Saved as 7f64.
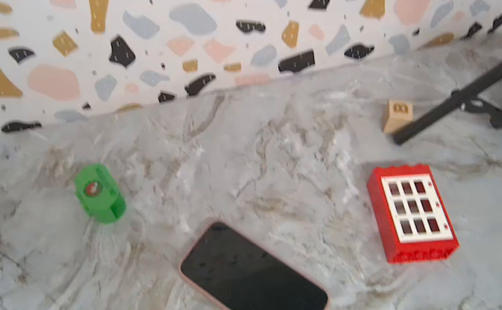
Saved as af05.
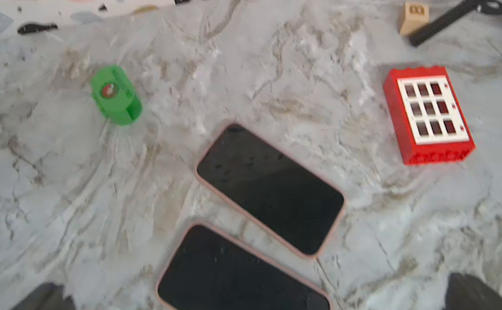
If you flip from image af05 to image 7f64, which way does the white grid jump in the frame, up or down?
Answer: Down.
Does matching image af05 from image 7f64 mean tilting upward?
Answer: No.
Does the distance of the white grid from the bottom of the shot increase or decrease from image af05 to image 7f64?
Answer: Decrease.
